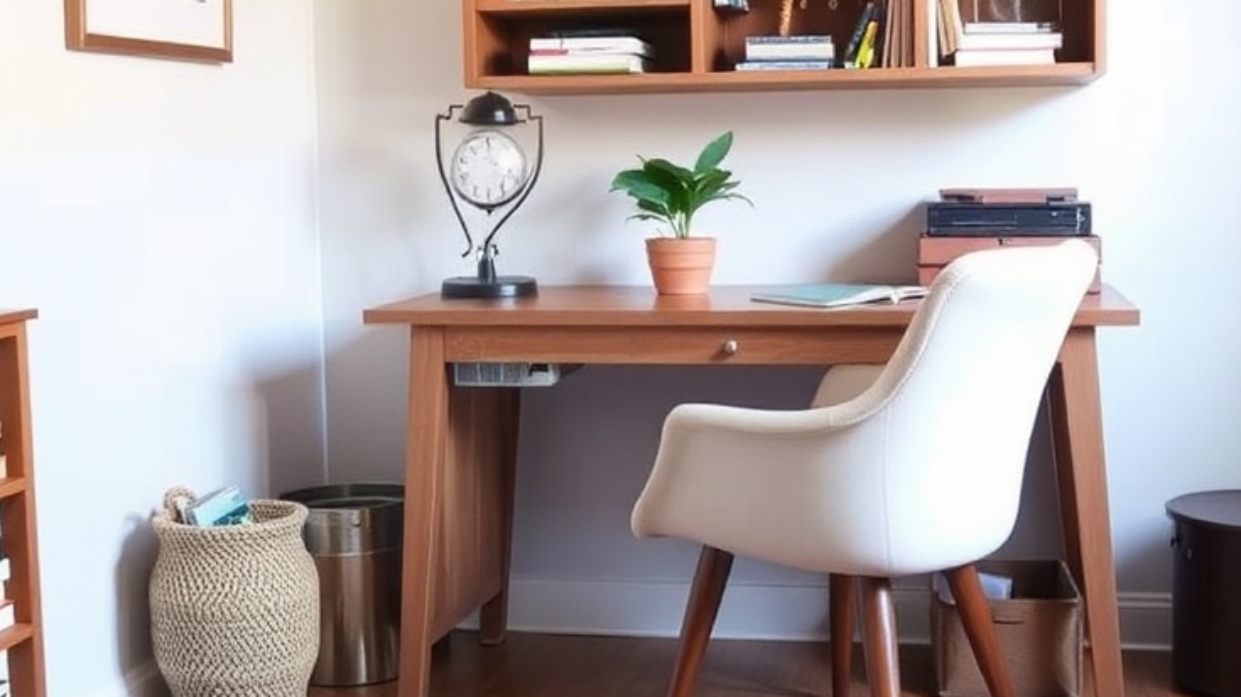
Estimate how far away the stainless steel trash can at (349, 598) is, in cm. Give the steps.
Edge pixels: (342, 484), (342, 688)
Actual size: about 40.0 cm
Size in pixels = 688 - 484 = 204 px
Focal length: about 1730 px
Depth = focal length * actual size / size in pixels = 1730 * 40.0 / 204 = 339.2 cm
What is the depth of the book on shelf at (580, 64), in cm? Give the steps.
Edge pixels: (527, 64), (646, 61)
Actual size: about 23.9 cm
Size in pixels = sqrt((646 - 527)^2 + (64 - 61)^2) = 119 px
Depth = focal length * actual size / size in pixels = 1730 * 23.9 / 119 = 347.5 cm
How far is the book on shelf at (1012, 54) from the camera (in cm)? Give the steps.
Edge pixels: (953, 57), (1058, 52)
Actual size: about 20.3 cm
Size in pixels = sqrt((1058 - 953)^2 + (57 - 52)^2) = 105 px
Depth = focal length * actual size / size in pixels = 1730 * 20.3 / 105 = 334.5 cm
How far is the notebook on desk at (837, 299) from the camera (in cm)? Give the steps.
Edge pixels: (749, 296), (923, 296)
Actual size: about 32.0 cm
Size in pixels = 923 - 749 = 174 px
Depth = focal length * actual size / size in pixels = 1730 * 32.0 / 174 = 318.2 cm
